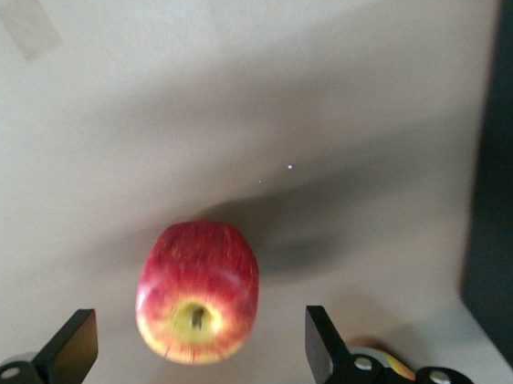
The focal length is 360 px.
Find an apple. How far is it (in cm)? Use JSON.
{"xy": [199, 280], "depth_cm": 16.9}
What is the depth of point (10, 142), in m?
0.206
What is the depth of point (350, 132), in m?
0.204
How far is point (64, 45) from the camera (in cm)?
18.8
